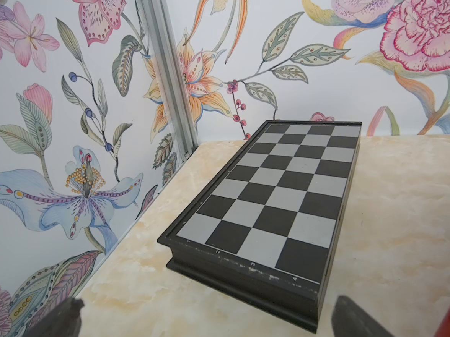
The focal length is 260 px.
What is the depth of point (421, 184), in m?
0.316
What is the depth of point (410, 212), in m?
0.284
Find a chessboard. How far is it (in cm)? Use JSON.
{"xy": [250, 240], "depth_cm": 24.4}
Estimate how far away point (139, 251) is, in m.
0.316
